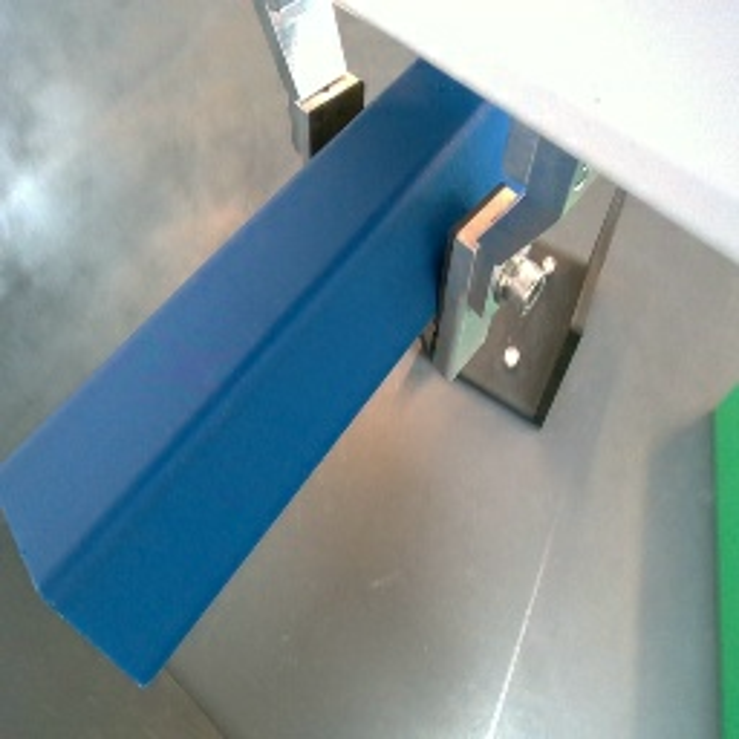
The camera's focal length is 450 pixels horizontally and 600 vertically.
Which is the more faraway one, the surface at (394, 477) or the surface at (44, 648)? Reply in plain English.
Looks like the surface at (394, 477).

If I'm looking through this camera, how far away is the surface at (33, 414) in centimetres? Reply in plain English.
It's 25.9 centimeters away.

does the camera sit more than 10 centimeters from the surface at (18, 318)
Yes.

